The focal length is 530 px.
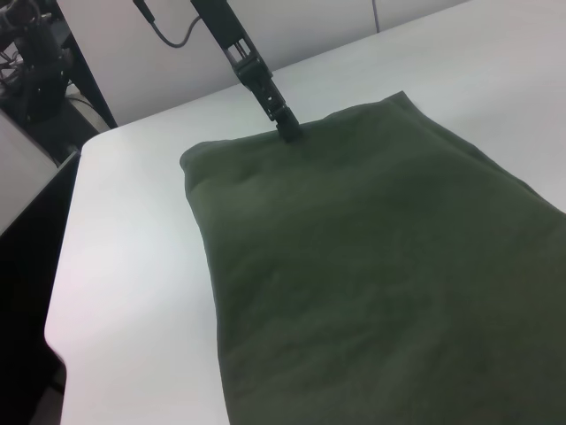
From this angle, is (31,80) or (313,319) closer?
(313,319)

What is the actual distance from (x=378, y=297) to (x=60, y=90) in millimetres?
1319

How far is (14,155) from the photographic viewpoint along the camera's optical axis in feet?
4.983

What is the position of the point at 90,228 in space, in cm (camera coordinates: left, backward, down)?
(19.1, -52.1, 1.4)

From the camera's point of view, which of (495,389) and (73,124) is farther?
(73,124)

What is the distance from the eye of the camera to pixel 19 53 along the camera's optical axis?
1265 mm

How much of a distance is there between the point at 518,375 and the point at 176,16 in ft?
2.029

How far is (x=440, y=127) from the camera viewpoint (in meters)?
0.476

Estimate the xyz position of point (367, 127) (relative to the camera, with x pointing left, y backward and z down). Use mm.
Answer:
(-74, -500, -81)

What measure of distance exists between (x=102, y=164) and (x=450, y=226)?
0.437 meters

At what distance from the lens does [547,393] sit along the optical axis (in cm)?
25.3

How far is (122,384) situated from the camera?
34.3 centimetres

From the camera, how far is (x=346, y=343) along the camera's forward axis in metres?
0.307

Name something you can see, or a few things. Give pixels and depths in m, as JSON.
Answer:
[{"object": "shirt", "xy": [371, 266], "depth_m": 0.355}]

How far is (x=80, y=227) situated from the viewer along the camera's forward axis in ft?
1.733

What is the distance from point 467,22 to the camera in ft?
2.277

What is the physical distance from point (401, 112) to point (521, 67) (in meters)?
0.146

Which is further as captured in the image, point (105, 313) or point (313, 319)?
point (105, 313)
